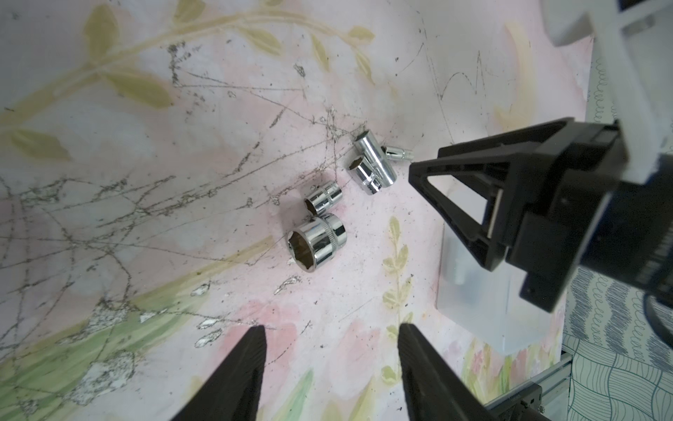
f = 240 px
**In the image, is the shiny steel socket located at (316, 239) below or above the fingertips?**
Above

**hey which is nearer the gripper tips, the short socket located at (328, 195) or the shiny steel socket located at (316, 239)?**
The shiny steel socket

